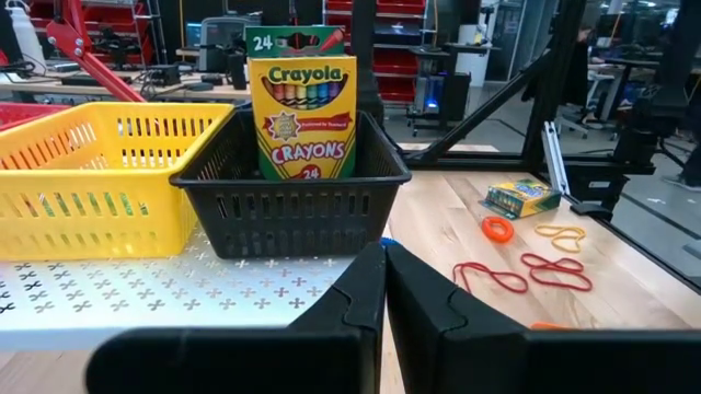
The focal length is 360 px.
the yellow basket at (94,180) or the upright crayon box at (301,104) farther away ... The upright crayon box.
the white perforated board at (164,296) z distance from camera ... 6.7 inches.
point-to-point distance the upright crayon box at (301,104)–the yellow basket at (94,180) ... 5.2 inches.
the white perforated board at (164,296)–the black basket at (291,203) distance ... 3.0 inches.
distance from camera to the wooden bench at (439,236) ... 19.5 inches.
